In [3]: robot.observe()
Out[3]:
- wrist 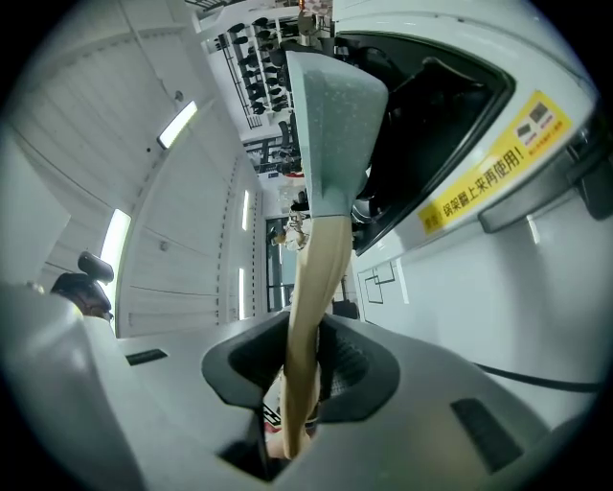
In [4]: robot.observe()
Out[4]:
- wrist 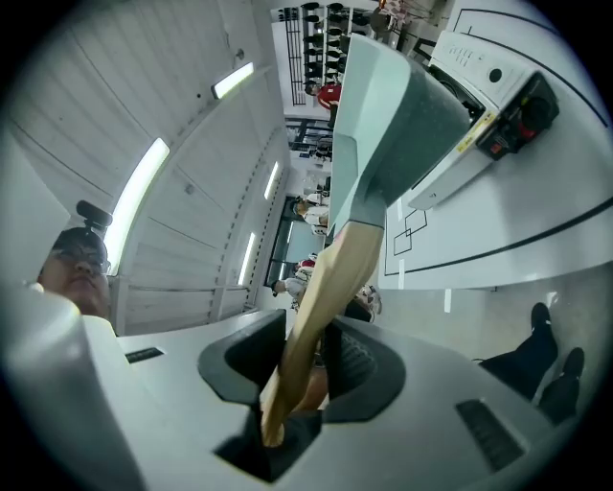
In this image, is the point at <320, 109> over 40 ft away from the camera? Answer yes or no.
No
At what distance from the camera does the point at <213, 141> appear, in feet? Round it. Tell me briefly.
6 ft or so.
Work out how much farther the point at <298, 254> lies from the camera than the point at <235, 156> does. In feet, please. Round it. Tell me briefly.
Looks like 7 ft.
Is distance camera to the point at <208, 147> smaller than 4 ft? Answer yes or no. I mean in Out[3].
No
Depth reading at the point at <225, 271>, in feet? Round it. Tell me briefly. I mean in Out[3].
It's 9 ft away.
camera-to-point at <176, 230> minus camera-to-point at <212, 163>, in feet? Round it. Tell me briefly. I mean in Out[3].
-3 ft, approximately.
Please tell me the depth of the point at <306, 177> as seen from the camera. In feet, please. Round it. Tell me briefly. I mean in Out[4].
Close to 15 ft.
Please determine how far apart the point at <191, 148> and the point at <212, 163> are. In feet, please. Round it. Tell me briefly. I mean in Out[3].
I'd say 2 ft.
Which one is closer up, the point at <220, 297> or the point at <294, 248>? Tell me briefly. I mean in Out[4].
Closer: the point at <220, 297>
